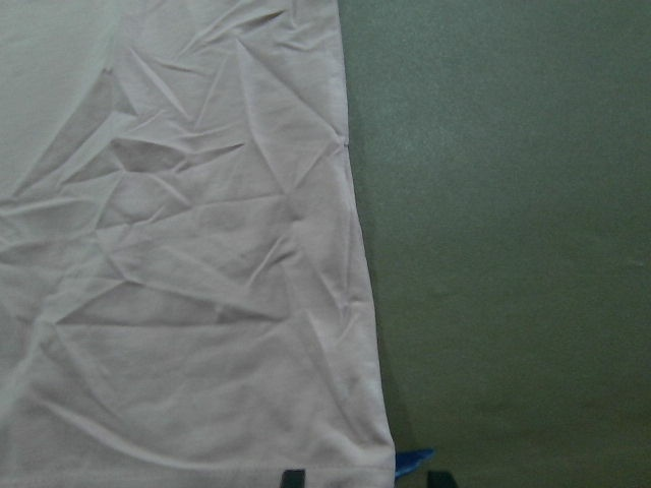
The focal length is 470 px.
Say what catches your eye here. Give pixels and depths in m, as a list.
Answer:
- T-shirt [184, 255]: 0.198 m

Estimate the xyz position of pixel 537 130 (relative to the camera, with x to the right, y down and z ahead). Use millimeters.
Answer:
(88, -47, 197)

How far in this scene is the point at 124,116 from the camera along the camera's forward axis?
0.735ft

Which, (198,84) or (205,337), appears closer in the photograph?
(205,337)

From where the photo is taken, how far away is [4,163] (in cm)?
22.4

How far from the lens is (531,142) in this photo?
0.196m

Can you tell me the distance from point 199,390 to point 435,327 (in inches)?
3.66

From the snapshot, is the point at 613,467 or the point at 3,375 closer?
the point at 613,467

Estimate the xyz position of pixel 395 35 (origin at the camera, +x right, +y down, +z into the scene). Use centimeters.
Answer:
(3.2, -9.8, 22.2)

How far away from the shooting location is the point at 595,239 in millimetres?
180

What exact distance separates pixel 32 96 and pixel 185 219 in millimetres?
112

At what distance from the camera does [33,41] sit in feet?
0.812

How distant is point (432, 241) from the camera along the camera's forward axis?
0.188m

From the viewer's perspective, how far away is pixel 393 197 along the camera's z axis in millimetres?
196

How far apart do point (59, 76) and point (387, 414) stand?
0.737 feet

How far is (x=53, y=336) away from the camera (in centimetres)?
19.4

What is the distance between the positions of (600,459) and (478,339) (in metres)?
0.054

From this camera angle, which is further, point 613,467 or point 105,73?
point 105,73
